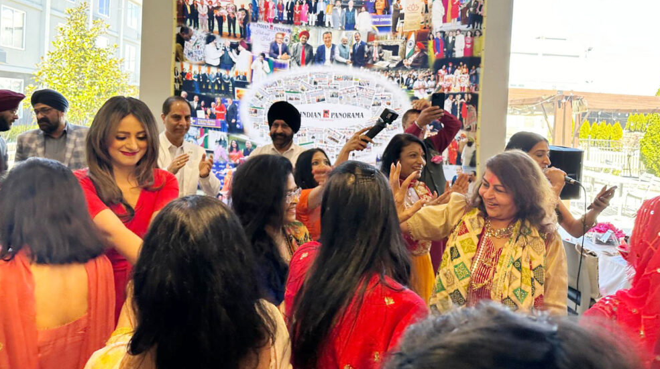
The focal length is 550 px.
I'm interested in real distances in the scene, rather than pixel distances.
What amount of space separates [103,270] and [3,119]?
272 cm

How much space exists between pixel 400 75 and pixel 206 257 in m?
3.57

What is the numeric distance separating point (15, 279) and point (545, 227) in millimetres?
1781

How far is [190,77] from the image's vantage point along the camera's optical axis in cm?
438

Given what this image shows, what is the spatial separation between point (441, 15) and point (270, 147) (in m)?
1.73

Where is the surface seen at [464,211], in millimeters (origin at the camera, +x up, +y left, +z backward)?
(-107, -544, -2249)

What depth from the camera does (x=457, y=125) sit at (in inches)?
157

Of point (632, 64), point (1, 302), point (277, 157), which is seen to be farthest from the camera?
point (632, 64)

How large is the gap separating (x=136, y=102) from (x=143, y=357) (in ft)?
4.29

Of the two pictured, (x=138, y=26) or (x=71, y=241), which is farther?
(x=138, y=26)

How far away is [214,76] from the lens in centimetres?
440

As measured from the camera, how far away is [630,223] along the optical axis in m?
5.70

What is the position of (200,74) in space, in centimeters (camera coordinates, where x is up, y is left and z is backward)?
(87, 103, -438)

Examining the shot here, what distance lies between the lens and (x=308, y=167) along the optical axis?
9.55 feet

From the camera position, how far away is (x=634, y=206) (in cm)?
577

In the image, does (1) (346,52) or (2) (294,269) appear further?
(1) (346,52)

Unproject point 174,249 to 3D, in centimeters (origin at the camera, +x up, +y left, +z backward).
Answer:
(-13, 32, -114)

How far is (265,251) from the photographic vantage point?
6.38 ft

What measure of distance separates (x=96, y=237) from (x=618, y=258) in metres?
3.29

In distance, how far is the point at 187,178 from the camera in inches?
147

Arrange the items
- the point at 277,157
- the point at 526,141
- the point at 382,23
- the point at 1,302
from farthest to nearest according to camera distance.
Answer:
the point at 382,23 > the point at 526,141 > the point at 277,157 > the point at 1,302

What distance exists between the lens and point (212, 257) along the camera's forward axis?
1144mm

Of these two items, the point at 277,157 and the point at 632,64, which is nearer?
the point at 277,157
